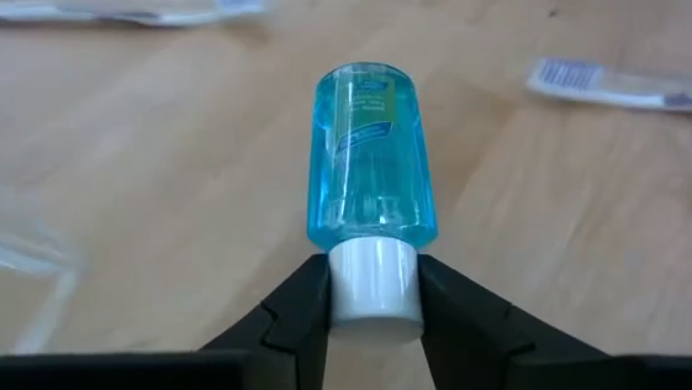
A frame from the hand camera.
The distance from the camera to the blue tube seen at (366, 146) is 11.2 centimetres.
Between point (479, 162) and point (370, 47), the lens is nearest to point (479, 162).
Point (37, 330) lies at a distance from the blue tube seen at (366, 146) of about 13.3 centimetres.
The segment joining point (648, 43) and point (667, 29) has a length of 2.2 centimetres.
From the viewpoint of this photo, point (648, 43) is 23.5 centimetres away.
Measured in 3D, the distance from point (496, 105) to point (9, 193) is 23.2 centimetres.
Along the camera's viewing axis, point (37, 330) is 13.7 centimetres out.
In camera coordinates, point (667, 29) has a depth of 24.3 centimetres.
